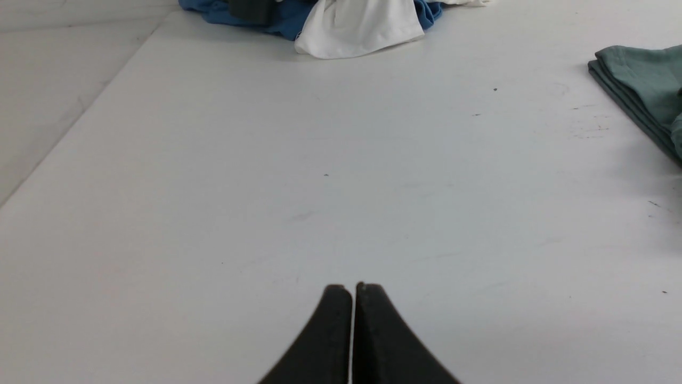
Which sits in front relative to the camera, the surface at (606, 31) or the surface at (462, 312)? surface at (462, 312)
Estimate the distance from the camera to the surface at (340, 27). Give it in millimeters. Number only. 543
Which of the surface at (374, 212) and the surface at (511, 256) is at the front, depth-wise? surface at (511, 256)
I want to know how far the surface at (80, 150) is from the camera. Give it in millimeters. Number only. 451
